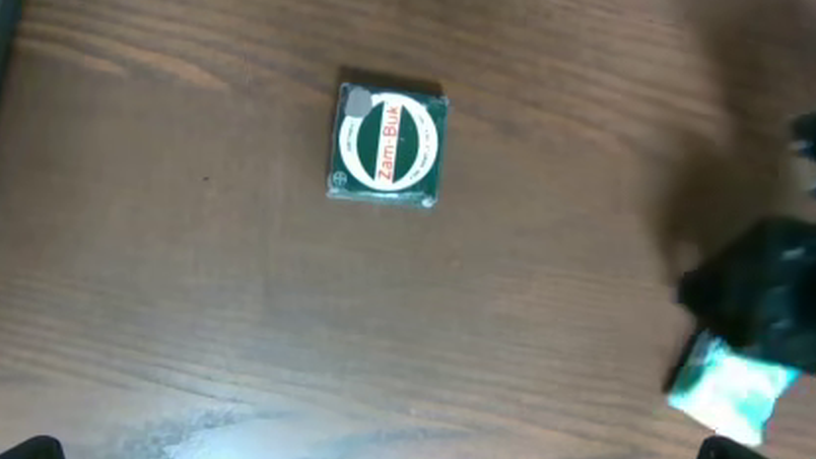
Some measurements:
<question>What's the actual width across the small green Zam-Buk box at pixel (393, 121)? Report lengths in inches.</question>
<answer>2.4</answer>
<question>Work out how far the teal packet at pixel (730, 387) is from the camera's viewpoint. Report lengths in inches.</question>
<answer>14.3</answer>
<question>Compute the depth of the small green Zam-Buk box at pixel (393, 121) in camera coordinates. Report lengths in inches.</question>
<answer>14.3</answer>
